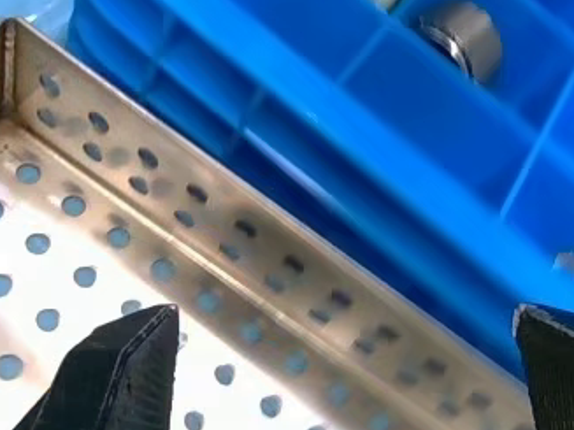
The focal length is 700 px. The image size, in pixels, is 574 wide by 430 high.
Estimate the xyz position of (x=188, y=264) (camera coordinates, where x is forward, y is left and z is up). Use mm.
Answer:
(187, 27, -14)

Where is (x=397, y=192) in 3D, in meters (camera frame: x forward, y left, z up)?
(0.154, -0.024, 0.005)

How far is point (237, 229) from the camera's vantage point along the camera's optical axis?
17.5cm

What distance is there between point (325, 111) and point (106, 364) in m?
0.093

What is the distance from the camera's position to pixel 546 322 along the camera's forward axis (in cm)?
9.2

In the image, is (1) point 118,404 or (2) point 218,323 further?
(2) point 218,323

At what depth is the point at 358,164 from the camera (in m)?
0.155

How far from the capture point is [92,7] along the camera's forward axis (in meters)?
0.173

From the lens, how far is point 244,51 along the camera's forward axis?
15.6 centimetres

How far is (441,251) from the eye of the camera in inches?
6.62

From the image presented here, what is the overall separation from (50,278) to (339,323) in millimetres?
76

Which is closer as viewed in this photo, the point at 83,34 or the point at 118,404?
the point at 118,404

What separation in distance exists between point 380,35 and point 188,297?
9.4cm

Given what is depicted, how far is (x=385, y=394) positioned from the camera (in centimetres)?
19.2

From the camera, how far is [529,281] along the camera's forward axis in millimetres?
159

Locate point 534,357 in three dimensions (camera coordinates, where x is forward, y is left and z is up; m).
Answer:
(0.096, -0.034, -0.020)

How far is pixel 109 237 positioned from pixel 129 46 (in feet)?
0.162

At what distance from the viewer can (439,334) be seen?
0.168 metres

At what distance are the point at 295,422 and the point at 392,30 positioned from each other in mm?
115
